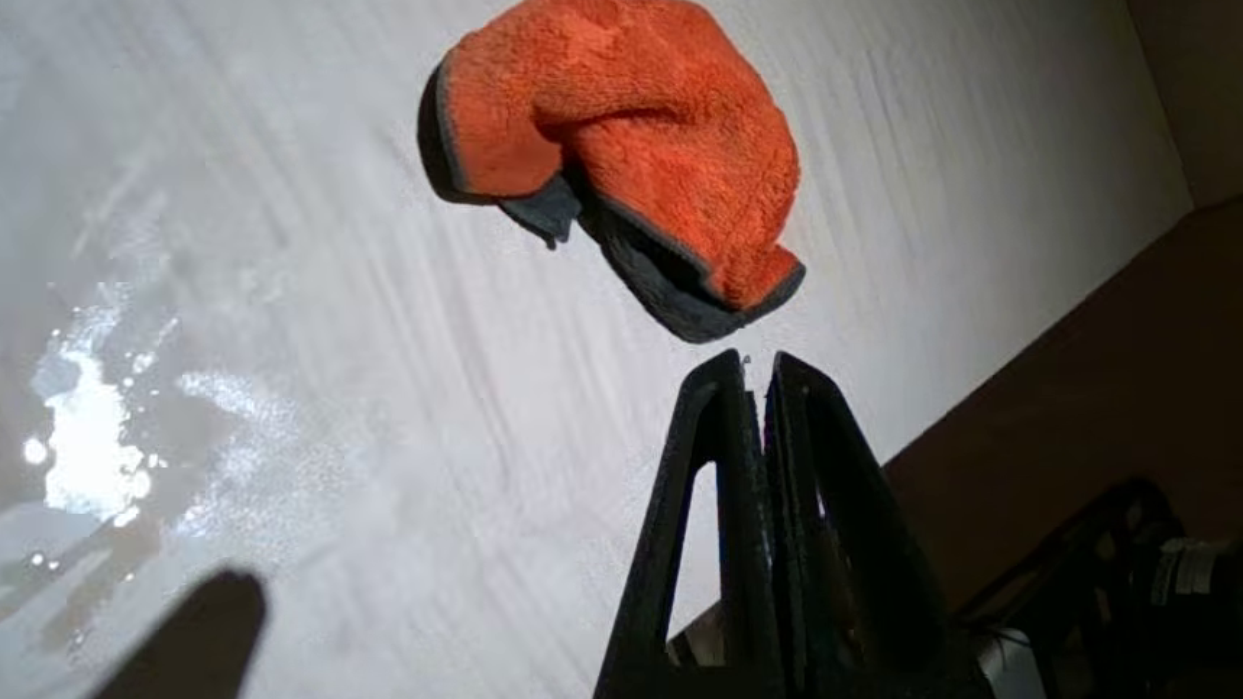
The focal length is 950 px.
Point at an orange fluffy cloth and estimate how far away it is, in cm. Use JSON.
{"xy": [601, 117], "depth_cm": 35.9}
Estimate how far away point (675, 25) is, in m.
0.366
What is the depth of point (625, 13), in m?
0.356
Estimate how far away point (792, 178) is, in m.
0.397
